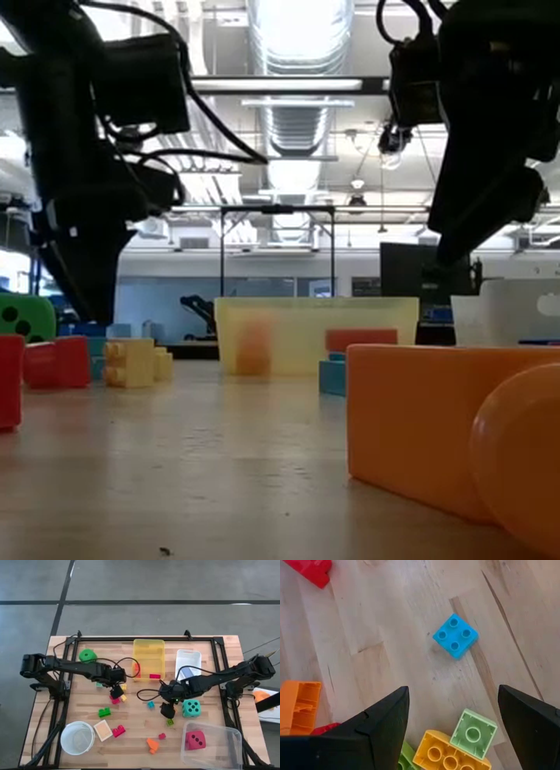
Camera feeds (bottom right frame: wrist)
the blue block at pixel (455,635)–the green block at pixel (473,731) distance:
89 mm
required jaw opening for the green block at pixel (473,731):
32 mm
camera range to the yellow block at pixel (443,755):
173 mm
